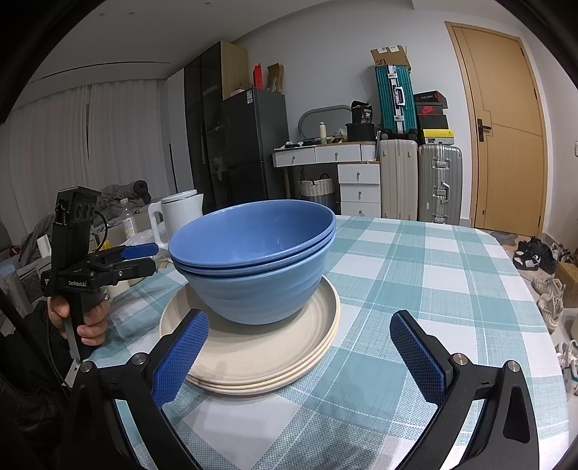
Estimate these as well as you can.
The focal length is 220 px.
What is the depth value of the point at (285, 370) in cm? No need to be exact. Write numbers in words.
seventeen centimetres

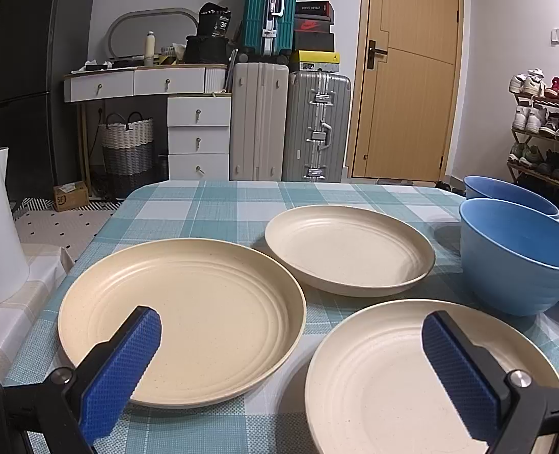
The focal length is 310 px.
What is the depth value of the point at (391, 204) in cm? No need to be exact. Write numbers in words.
sixty-seven centimetres

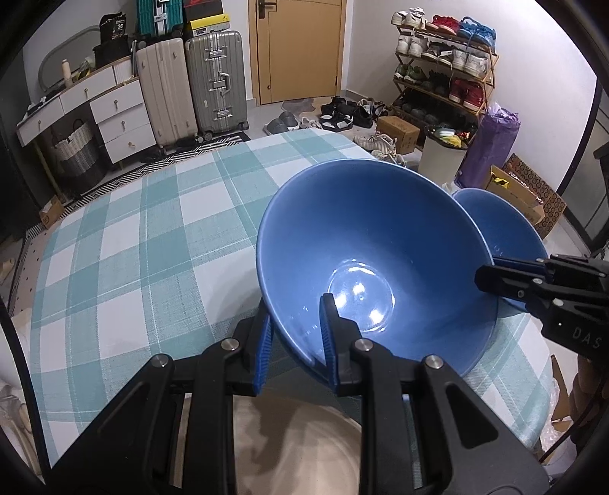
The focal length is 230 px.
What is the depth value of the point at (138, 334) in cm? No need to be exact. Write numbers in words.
twenty-four centimetres

